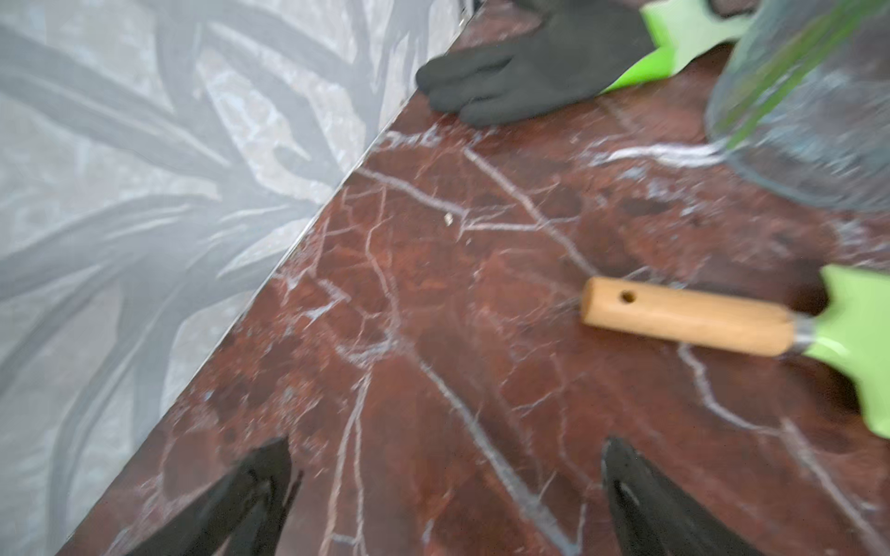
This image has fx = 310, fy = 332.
distance left right from fingers to the light wooden handle? Right by 10.5 centimeters
Looking down the gripper's axis, how far ahead of the tips is the light wooden handle? 5.3 centimeters
